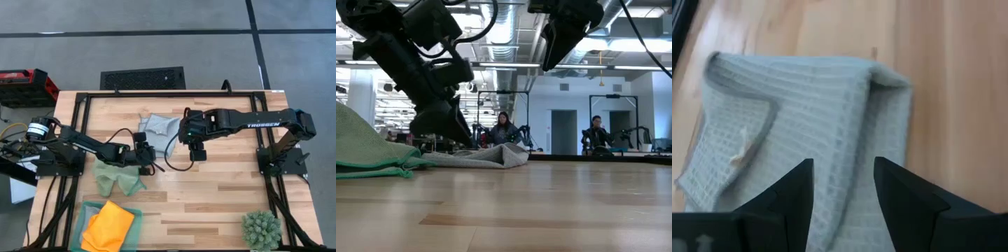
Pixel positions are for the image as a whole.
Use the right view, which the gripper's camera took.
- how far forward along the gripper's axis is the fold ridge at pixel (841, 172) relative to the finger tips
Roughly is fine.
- Still 0.03 m.
